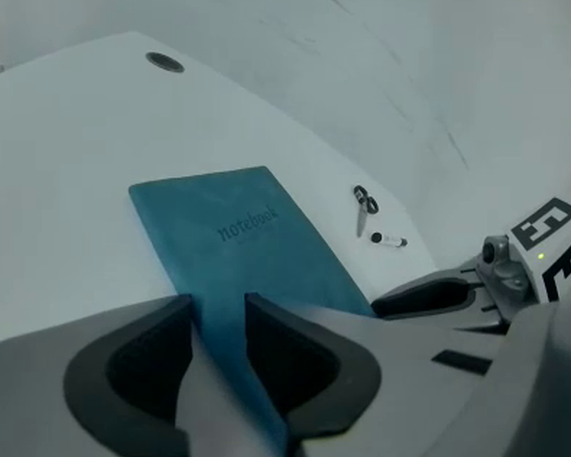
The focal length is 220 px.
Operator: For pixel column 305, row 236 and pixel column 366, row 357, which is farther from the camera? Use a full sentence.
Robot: Measured from the camera, the farther of pixel column 305, row 236 and pixel column 366, row 357 is pixel column 305, row 236.
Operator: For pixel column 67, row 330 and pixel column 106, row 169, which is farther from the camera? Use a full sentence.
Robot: Measured from the camera, the farther of pixel column 67, row 330 and pixel column 106, row 169 is pixel column 106, row 169.
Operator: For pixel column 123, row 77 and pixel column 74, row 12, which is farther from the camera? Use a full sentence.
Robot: Measured from the camera, the farther of pixel column 123, row 77 and pixel column 74, row 12 is pixel column 74, row 12.
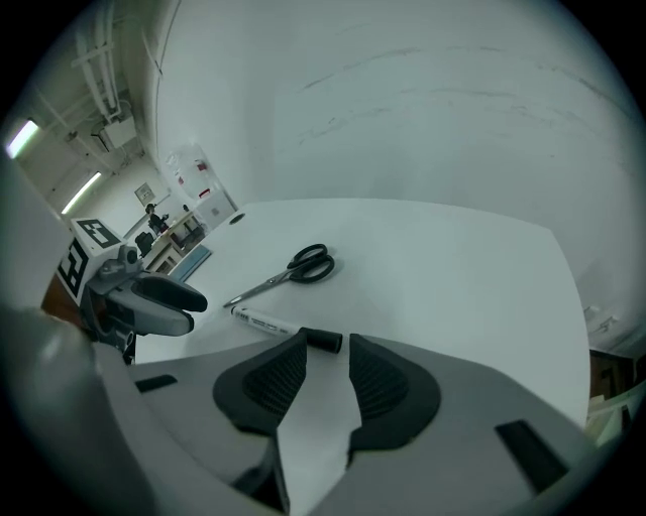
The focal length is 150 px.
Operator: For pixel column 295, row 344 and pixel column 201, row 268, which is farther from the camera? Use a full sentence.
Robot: Measured from the camera, the farther of pixel column 295, row 344 and pixel column 201, row 268 is pixel column 201, row 268.
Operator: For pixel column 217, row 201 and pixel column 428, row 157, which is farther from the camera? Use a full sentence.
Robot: Measured from the camera, the farther of pixel column 217, row 201 and pixel column 428, row 157 is pixel column 217, row 201.
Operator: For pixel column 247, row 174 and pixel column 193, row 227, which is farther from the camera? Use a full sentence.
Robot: Measured from the camera, the farther of pixel column 247, row 174 and pixel column 193, row 227 is pixel column 193, row 227.
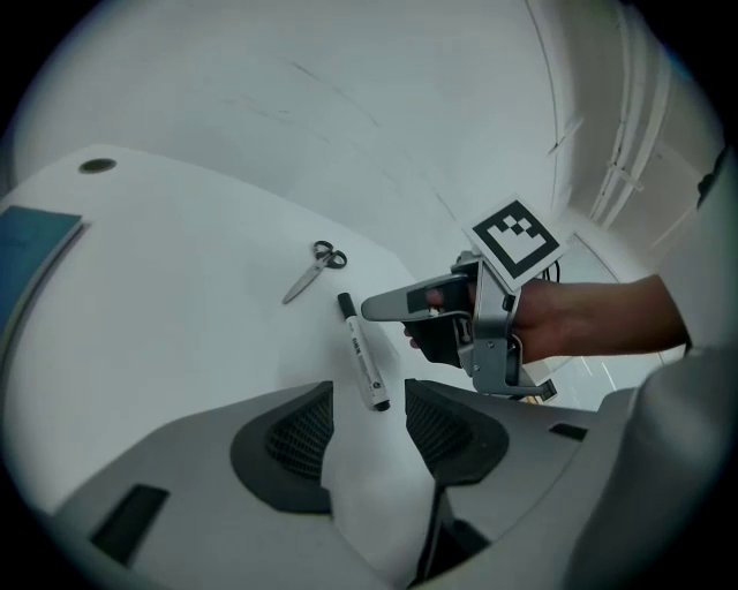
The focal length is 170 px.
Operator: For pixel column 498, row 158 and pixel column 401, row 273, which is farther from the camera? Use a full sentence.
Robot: Measured from the camera, the farther of pixel column 498, row 158 and pixel column 401, row 273 is pixel column 498, row 158.
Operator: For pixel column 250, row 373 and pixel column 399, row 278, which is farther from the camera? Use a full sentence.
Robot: Measured from the camera, the farther of pixel column 250, row 373 and pixel column 399, row 278 is pixel column 399, row 278.
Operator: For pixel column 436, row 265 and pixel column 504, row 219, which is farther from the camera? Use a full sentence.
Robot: Measured from the camera, the farther of pixel column 436, row 265 and pixel column 504, row 219 is pixel column 436, row 265.
